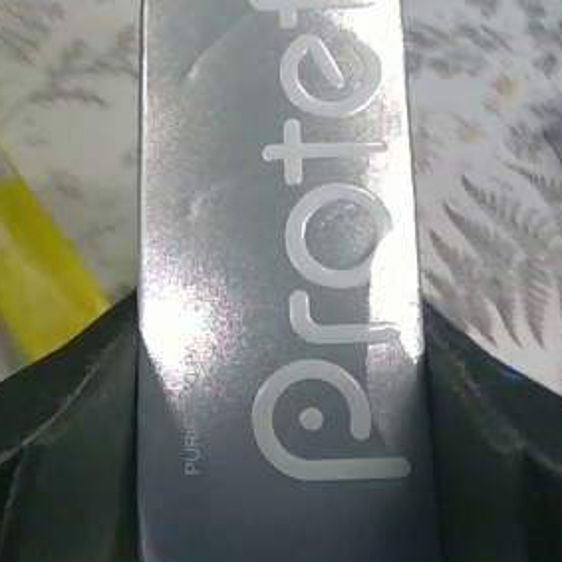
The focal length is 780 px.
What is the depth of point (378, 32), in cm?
12.1
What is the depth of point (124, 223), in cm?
34.3
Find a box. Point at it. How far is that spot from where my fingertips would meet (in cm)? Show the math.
Where the fingertips would meet: at (283, 308), depth ≈ 14.9 cm
Box: at (277, 128), depth ≈ 11.7 cm
Ahead = object depth − fingertip depth = 11.7 − 14.9 = -3.2 cm
Right of the fingertips ≈ -0.1 cm
Down from the fingertips ≈ -3.1 cm
Straight-line distance = √(ahead² + right² + down²) = √((-3.2)² + (-0.1)² + (-3.1)²) = 4.5 cm
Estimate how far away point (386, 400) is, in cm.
10.6
